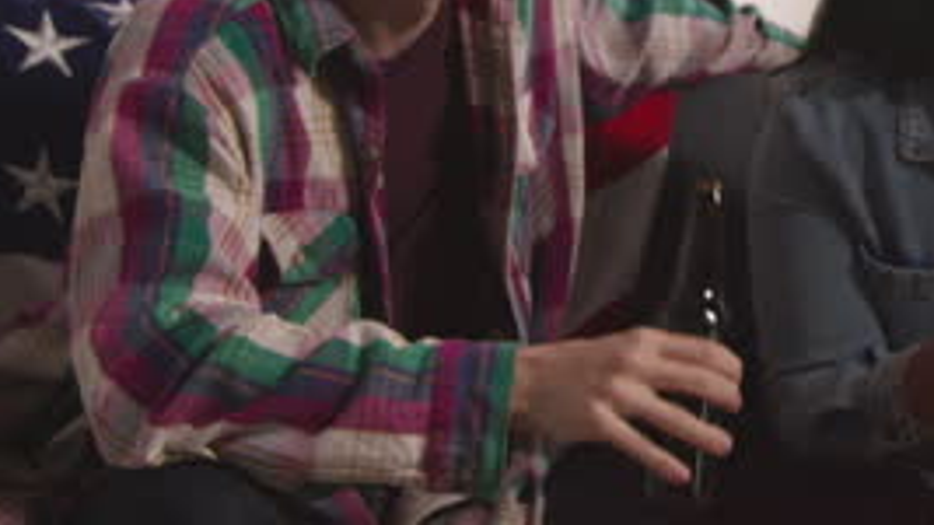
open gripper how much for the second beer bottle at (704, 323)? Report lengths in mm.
Around 59 millimeters across.
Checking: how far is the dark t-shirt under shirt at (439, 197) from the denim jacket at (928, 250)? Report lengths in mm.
Approximately 412 millimeters.
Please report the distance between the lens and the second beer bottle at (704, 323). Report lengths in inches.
Approximately 83.6 inches.
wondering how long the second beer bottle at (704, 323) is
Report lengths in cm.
I'd say 25.6 centimeters.
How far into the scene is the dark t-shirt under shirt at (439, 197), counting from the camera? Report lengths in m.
2.225 meters.
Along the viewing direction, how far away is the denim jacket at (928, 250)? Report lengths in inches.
I'd estimate 86.3 inches.
